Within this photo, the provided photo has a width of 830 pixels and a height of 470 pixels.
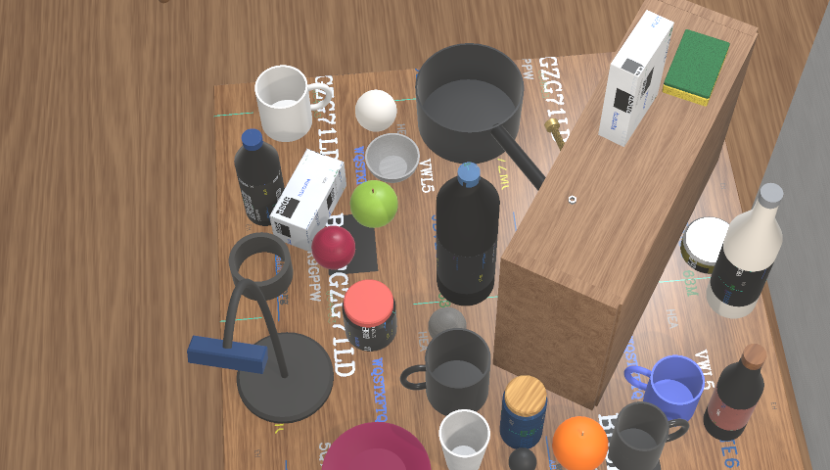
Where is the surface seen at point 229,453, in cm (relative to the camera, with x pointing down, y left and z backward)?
(31.2, 26.4, -202.9)

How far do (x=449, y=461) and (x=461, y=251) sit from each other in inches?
11.48

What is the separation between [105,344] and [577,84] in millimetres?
1085

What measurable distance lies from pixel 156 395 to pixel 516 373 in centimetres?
92.4

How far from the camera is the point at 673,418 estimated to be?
6.595ft

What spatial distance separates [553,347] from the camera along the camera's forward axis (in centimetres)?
194.3

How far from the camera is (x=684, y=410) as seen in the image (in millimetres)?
1988

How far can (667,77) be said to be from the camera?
1.91 metres

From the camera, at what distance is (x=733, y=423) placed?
196.9cm

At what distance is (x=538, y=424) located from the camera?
195.4 centimetres

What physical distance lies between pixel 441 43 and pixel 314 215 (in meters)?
1.08

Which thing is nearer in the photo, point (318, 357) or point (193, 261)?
point (318, 357)

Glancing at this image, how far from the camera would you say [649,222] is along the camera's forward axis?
5.991 ft

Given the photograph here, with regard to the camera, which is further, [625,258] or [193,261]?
[193,261]

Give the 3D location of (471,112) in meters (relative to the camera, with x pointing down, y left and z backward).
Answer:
(-0.199, -0.091, -2.306)

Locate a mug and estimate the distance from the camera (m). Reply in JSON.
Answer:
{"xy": [284, 94], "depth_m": 2.310}

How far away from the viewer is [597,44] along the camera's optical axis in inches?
122.86
